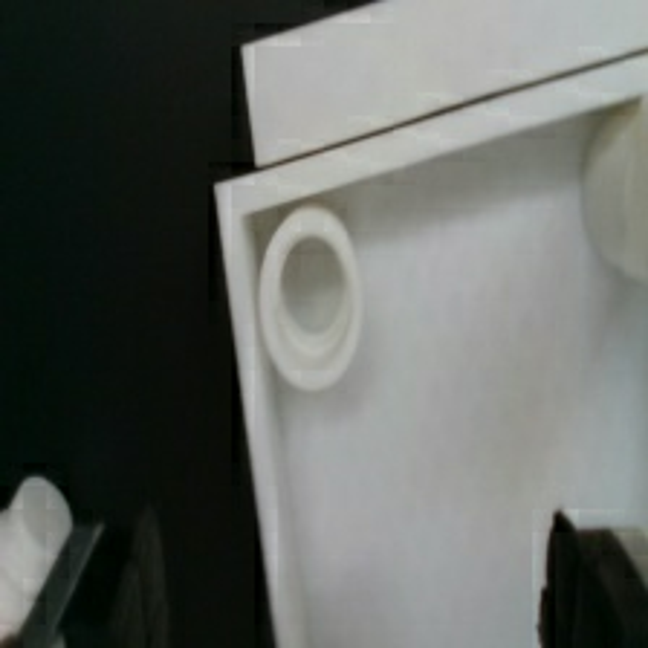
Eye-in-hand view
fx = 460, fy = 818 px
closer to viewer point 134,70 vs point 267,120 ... point 267,120
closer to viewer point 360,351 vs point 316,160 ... point 316,160
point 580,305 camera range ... 17.0 centimetres
